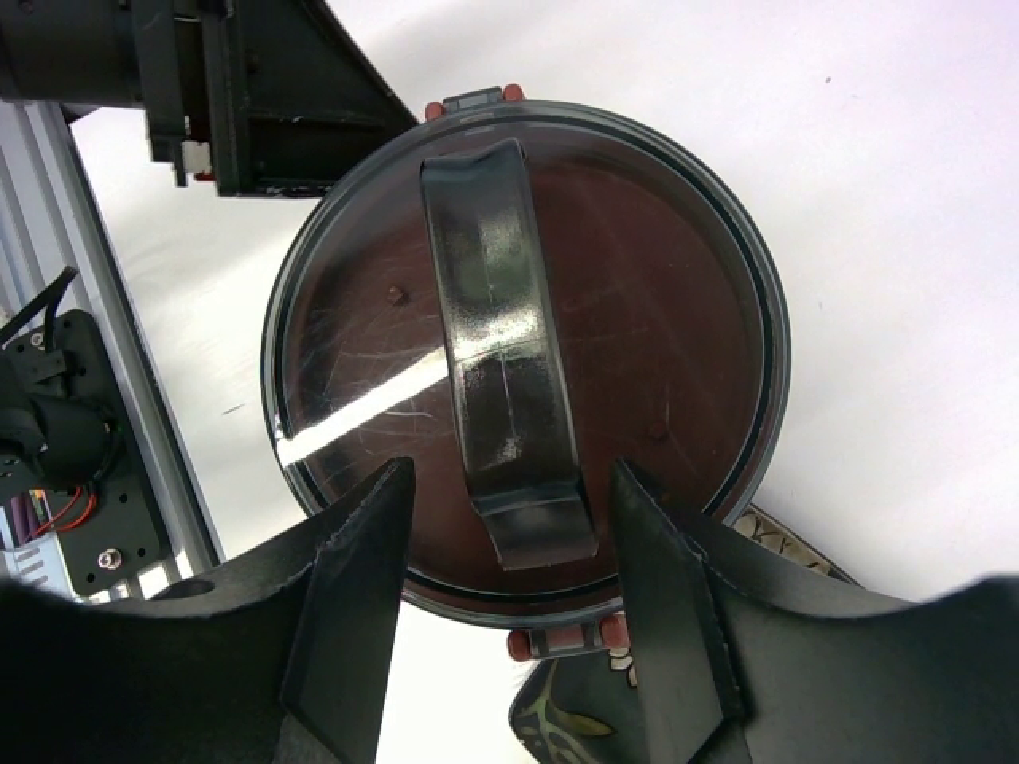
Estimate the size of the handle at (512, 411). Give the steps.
Actual span: about 8.8 cm
Edge pixels: (463, 153), (542, 566)
Apparent span = sqrt((542 - 463)^2 + (566 - 153)^2) = 420 px
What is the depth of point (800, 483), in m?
0.380
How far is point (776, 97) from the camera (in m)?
0.422
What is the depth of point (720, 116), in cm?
42.5
